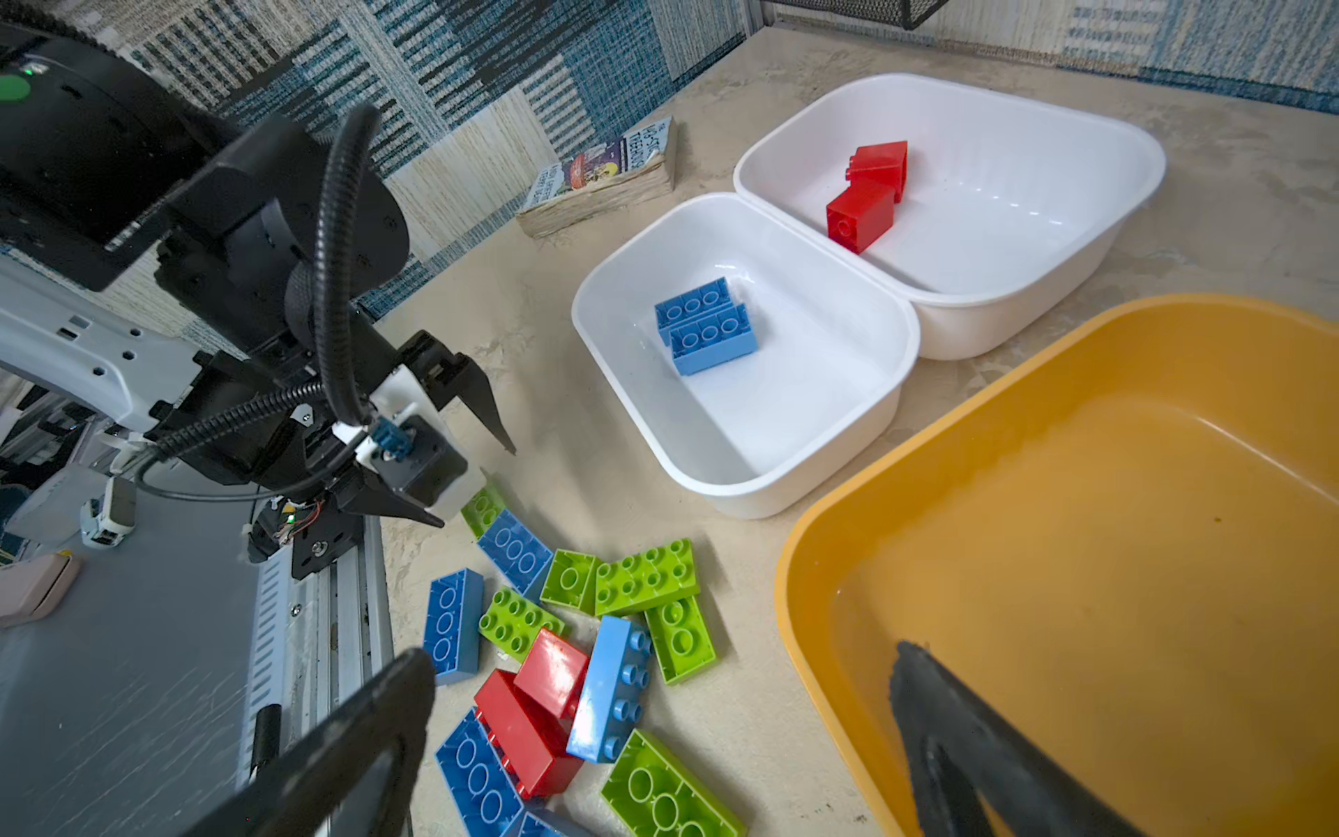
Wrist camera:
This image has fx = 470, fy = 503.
If the camera wanted to lean toward the white tub at (1029,178), which way would it lean, left or right?
a) right b) left
a
If this photo were flipped vertically, which side would the white tub at (1029,178) be on, right or left?
a) left b) right
b
Should the operator aim the camera further right or left to push the yellow-orange plastic tub at (1095,538) out of the frame sooner?
a) right b) left
b
